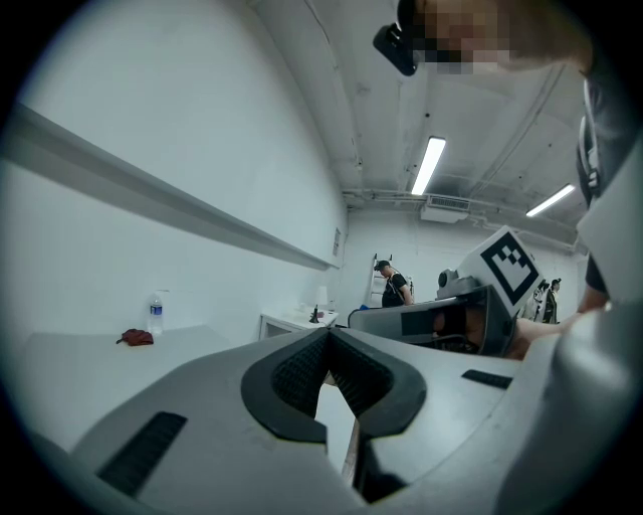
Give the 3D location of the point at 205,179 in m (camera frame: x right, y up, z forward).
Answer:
(-0.567, 0.375, 0.574)

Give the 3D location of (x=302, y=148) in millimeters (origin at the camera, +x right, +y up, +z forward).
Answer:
(-218, 1172, 1416)

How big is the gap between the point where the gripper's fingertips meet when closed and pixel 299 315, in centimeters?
156.7

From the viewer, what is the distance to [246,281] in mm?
1136

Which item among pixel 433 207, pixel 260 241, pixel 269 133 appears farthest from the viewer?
pixel 433 207

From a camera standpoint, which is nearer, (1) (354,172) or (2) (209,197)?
(2) (209,197)

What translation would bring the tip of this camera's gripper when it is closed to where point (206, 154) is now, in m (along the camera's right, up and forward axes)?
(-0.569, 0.549, 0.427)

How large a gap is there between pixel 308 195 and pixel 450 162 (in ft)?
8.41

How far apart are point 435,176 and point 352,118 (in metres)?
2.17

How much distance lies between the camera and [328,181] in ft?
7.42

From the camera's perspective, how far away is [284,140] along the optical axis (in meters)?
1.11

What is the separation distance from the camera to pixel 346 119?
1.52 meters

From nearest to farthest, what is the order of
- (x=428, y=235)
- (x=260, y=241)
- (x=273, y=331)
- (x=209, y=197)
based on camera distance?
(x=209, y=197)
(x=260, y=241)
(x=273, y=331)
(x=428, y=235)

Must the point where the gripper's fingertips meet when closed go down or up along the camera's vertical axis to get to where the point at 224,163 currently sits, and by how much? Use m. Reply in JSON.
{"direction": "up", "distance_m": 0.558}

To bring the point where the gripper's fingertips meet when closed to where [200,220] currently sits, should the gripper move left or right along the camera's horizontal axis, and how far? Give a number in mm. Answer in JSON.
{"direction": "left", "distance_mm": 715}

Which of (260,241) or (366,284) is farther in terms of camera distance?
(366,284)

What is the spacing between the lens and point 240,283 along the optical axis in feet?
3.53

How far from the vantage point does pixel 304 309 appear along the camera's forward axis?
5.724 feet

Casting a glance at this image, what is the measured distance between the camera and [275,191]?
3.691ft

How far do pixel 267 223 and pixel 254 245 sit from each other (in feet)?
0.79

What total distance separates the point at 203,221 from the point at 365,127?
2290 mm

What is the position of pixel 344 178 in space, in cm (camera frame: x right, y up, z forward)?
(41.2, 156.4, 278.9)

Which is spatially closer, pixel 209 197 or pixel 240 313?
pixel 209 197

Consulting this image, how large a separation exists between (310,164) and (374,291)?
290.6cm

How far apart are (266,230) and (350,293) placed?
2904 millimetres

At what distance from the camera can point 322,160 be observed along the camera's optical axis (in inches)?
76.56

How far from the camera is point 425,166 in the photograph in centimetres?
161.0
